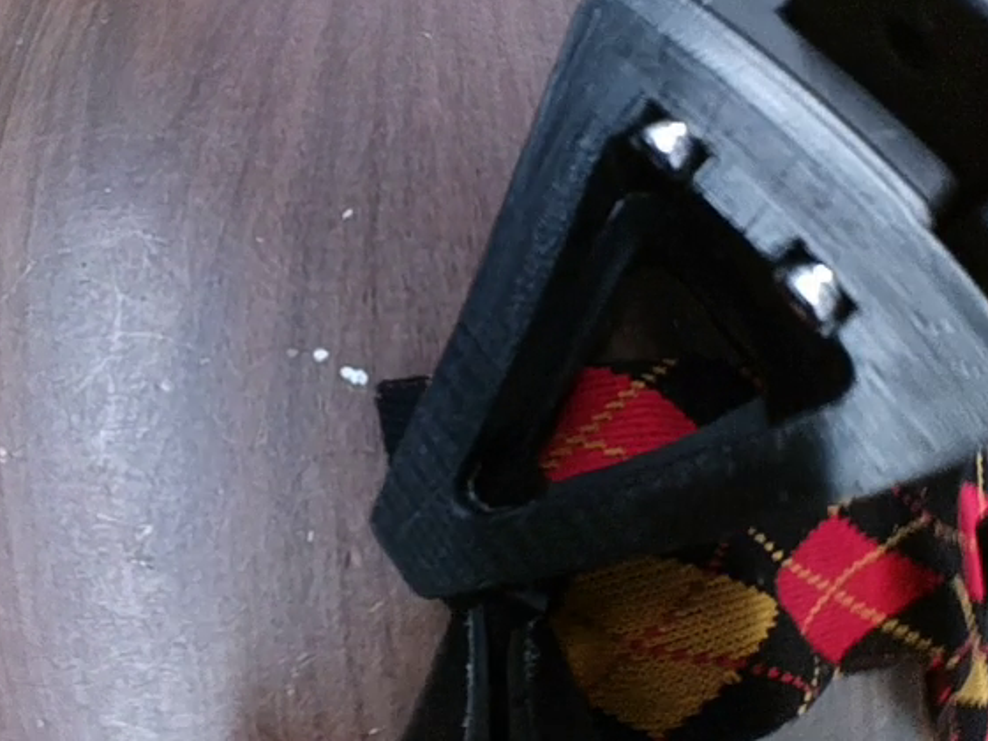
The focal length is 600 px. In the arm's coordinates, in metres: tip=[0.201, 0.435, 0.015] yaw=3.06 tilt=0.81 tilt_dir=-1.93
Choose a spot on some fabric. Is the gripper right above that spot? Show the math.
Fabric: at (718, 639)
Going straight down, the gripper lands at: (493, 630)
Gap right in the picture ≈ 0.040 m
Gap up in the picture ≈ -0.005 m
Picture right, in the arm's axes = (cos(yaw), sin(yaw)) = (cos(3.06), sin(3.06)) = (-0.997, 0.082)
Picture up, in the arm's axes = (-sin(yaw), cos(yaw)) = (-0.082, -0.997)
Move = gap right × picture right + gap up × picture up = 0.040 × (-0.997, 0.082) + (-0.005) × (-0.082, -0.997) = (-0.039, 0.008) m
Goal = tip + move = (0.201, 0.435) + (-0.039, 0.008) = (0.162, 0.443) m
Length of the move = √((-0.039)² + 0.008²) = 0.040 m
Lined up (within 0.02 m)? 0.040 ≥ 0.02, so no
